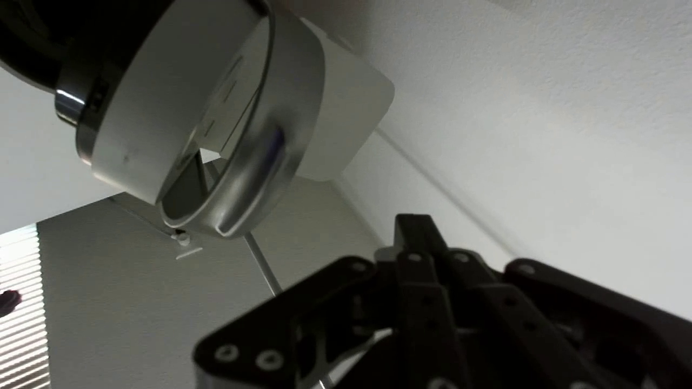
between the spot at pixel (619, 193) and the lid located at (173, 102) which is further from camera
the spot at pixel (619, 193)
The spot at pixel (443, 344) is how far from the lid located at (173, 102)?
around 12 cm
Seen from the camera, which is farther off, the spot at pixel (443, 344) or the spot at pixel (566, 29)?
the spot at pixel (566, 29)
